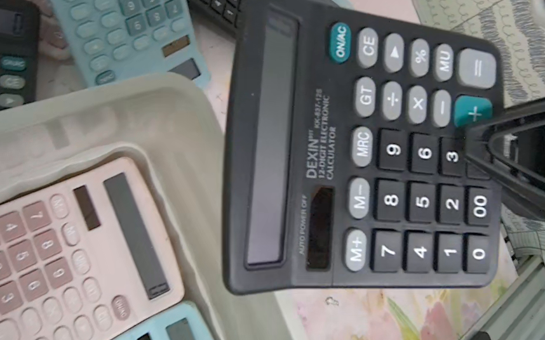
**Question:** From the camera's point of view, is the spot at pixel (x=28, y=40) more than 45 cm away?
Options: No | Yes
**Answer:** No

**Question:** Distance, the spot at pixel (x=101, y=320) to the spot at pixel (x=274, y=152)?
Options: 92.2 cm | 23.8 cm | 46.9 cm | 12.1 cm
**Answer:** 23.8 cm

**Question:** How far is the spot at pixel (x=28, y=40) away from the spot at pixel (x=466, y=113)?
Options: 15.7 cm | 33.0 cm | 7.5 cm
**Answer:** 33.0 cm

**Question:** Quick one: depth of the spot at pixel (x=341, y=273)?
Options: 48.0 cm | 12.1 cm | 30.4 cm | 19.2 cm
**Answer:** 19.2 cm

